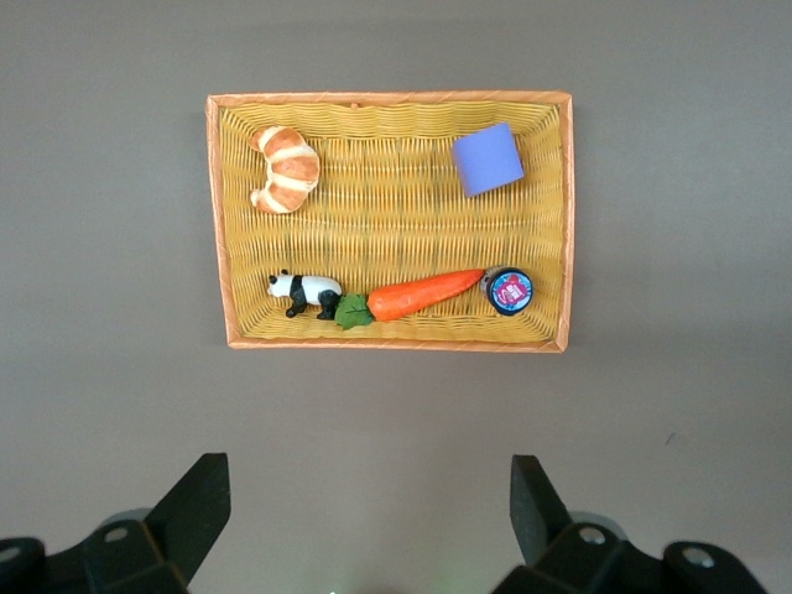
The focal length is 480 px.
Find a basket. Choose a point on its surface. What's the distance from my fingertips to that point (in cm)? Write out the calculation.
Where the fingertips would meet: at (369, 483), depth ~ 16.4 cm
Basket: at (389, 217), depth ~ 58.6 cm
Forward = object depth - fingertip depth = 58.6 - 16.4 = 42.2 cm
Right of the fingertips ~ -0.3 cm
Down from the fingertips ~ -16.6 cm
Total distance = sqrt(forward**2 + right**2 + down**2) = sqrt(42.2**2 + (-0.3)**2 + (-16.6)**2) = 45.3 cm
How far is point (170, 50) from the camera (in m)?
0.573
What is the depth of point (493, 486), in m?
0.638
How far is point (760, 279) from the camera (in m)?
0.584
